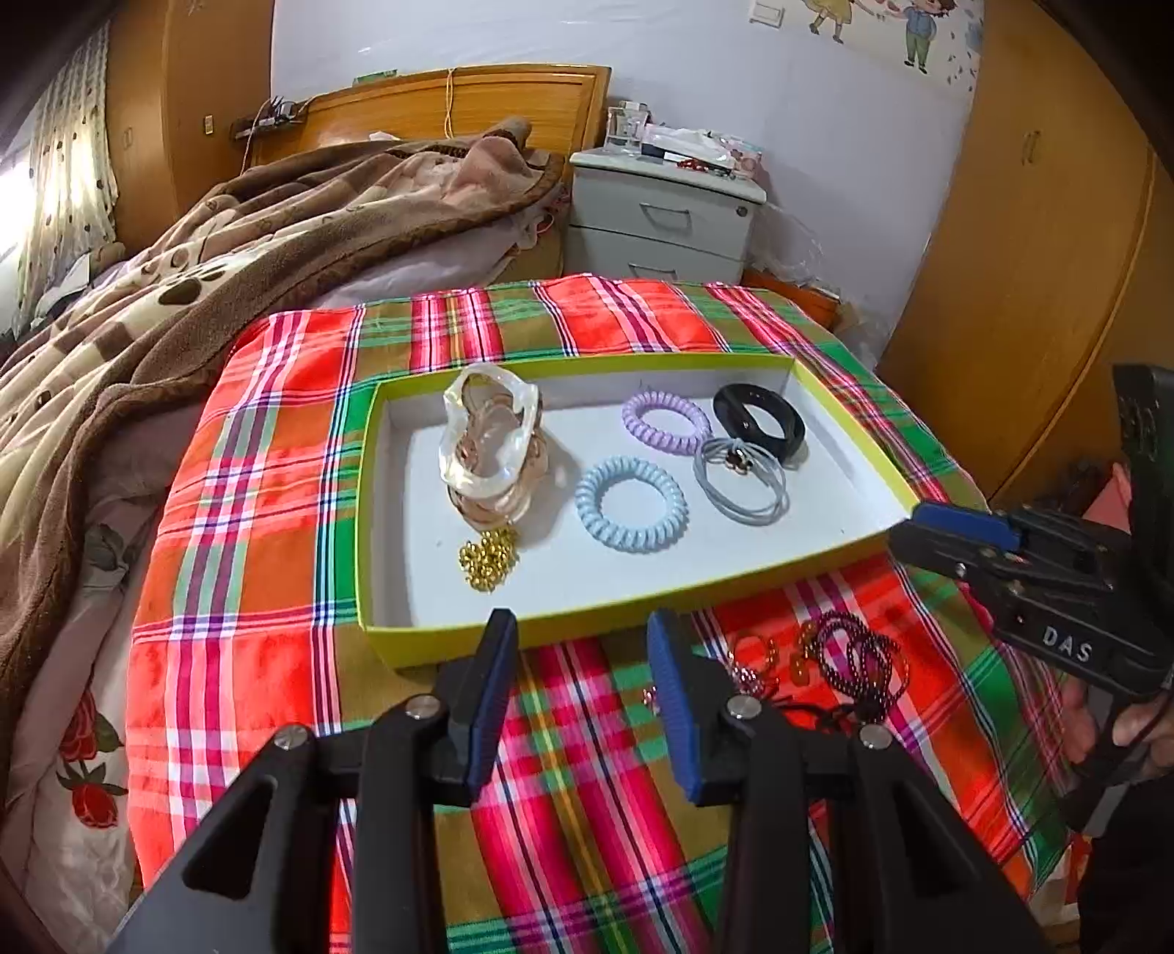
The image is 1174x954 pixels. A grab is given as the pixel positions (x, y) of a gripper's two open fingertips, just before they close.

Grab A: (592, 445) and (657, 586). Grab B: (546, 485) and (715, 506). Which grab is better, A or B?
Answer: A

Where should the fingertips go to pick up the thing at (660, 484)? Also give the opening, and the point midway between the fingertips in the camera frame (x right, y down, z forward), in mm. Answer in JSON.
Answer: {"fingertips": [[583, 559], [673, 470]], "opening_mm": 77, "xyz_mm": [25, 3, 220]}

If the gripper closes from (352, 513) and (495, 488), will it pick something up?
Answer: No

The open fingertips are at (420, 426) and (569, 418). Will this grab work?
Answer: Yes

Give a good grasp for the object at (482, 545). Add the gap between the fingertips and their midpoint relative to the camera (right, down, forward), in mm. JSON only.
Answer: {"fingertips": [[423, 470], [563, 461]], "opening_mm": 67, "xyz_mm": [-42, -19, 211]}

